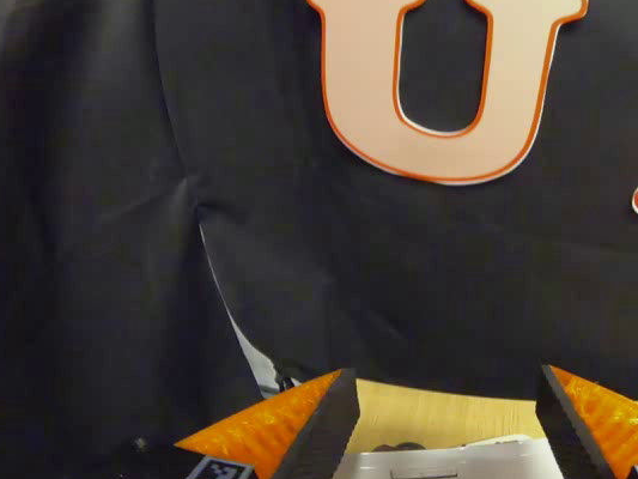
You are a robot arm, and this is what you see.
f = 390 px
The camera is separated from the point at (384, 68) by 0.411 meters.
In this image, the depth of the point at (620, 314) is roughly 0.441 meters.
Between the point at (131, 271) and the point at (285, 28), the one that lies farther from the camera is the point at (131, 271).
As the crow flies, the point at (577, 464) to the point at (620, 314) is 0.530 meters.
A straight line from the point at (131, 271) to the point at (327, 471) would be 0.590 meters long.
From the camera's viewpoint, the closer of the point at (577, 464) and the point at (327, 471) is the point at (577, 464).
The distance from the camera to the point at (192, 374) is 0.767 meters.
